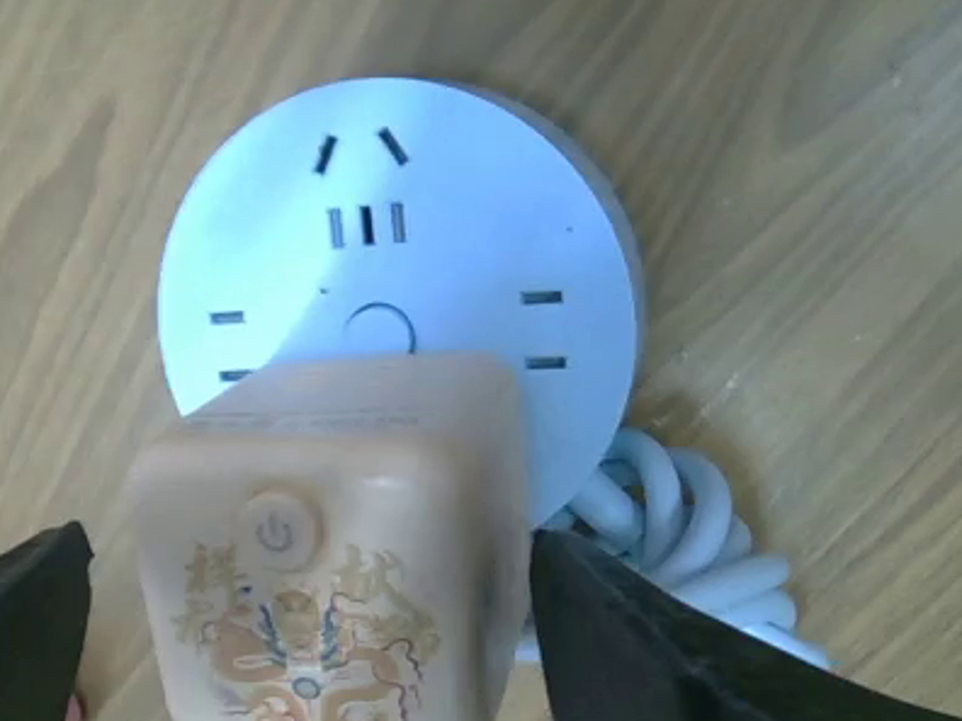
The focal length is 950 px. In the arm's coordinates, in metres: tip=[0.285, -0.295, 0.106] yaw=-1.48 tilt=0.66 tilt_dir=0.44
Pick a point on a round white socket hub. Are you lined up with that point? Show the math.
Round white socket hub: pixel (380, 214)
Where the gripper would land if lowered vertically: (309, 543)
Offset right in the image ≈ -0.001 m
Offset up in the image ≈ 0.048 m
Image right, in the arm's axes = (cos(yaw), sin(yaw)) = (cos(-1.48), sin(-1.48)) = (0.091, -0.996)
Image up, in the arm's axes = (-sin(yaw), cos(yaw)) = (0.996, 0.091)
Move = offset right × image right + offset up × image up = -0.001 × (0.091, -0.996) + 0.048 × (0.996, 0.091) = (0.048, 0.005) m
New position = tip + move = (0.285, -0.295) + (0.048, 0.005) = (0.333, -0.290) m
Length of the move = √(0.048² + 0.005²) = 0.048 m
Lined up (within 0.02 m)? 0.048 ≥ 0.02, so no
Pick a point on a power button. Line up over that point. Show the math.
Power button: pixel (278, 523)
Where the gripper would land if lowered vertically: (309, 543)
Offset right in the image ≈ -0.002 m
Offset up in the image ≈ 0.006 m
Image right, in the arm's axes = (cos(yaw), sin(yaw)) = (cos(-1.48), sin(-1.48)) = (0.091, -0.996)
Image up, in the arm's axes = (-sin(yaw), cos(yaw)) = (0.996, 0.091)
Move = offset right × image right + offset up × image up = -0.002 × (0.091, -0.996) + 0.006 × (0.996, 0.091) = (0.006, 0.003) m
New position = tip + move = (0.285, -0.295) + (0.006, 0.003) = (0.291, -0.292) m
Length of the move = √(0.006² + 0.003²) = 0.007 m
Lined up before moving (within 0.02 m)? 0.007 < 0.02, so yes
